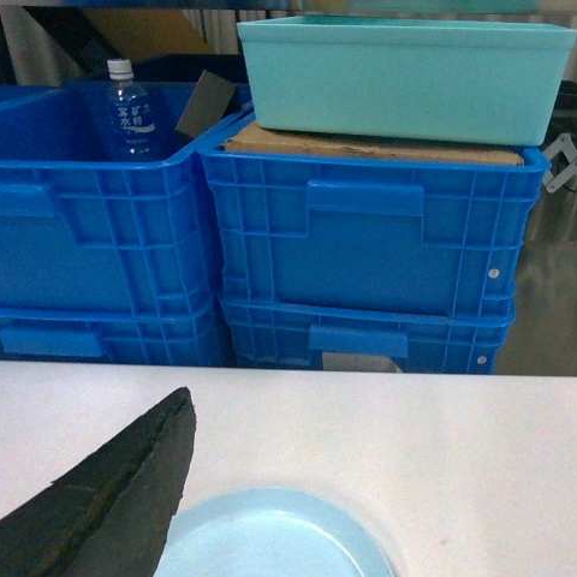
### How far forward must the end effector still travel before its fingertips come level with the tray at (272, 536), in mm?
131 mm

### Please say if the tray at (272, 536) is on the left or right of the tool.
left

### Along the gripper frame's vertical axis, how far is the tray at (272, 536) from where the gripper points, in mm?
down: 241 mm

